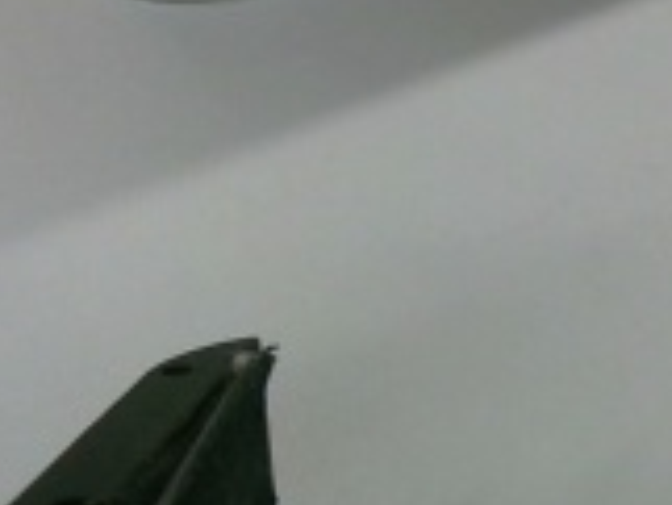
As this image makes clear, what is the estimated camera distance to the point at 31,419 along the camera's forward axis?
0.473 feet

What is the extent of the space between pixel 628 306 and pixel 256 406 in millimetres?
83

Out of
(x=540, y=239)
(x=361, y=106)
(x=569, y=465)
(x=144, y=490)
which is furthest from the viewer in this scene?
(x=361, y=106)

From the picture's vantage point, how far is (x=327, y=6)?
0.212 meters

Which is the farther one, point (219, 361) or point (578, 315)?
point (578, 315)

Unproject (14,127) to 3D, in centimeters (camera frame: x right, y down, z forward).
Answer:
(-5.9, -2.3, 19.0)

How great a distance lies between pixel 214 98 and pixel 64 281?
0.051 meters

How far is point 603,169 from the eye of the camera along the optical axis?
17.2 centimetres

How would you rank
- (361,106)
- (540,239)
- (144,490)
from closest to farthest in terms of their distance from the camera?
(144,490), (540,239), (361,106)

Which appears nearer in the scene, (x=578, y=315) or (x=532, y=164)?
(x=578, y=315)

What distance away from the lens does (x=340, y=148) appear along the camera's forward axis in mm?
180

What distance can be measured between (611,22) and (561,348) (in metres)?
0.093

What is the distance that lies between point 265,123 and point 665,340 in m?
0.089

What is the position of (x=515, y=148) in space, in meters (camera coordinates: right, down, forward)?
(0.036, -0.021, 0.177)

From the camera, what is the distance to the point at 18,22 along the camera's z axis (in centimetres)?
21.2

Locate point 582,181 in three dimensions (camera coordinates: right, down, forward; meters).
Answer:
(0.047, -0.014, 0.170)

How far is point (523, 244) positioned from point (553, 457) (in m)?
0.043

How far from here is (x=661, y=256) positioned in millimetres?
156

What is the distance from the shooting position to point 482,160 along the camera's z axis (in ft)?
0.575

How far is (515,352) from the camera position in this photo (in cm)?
14.5

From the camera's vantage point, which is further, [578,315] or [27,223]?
[27,223]

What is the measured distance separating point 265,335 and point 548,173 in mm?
63

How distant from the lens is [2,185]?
7.03 inches
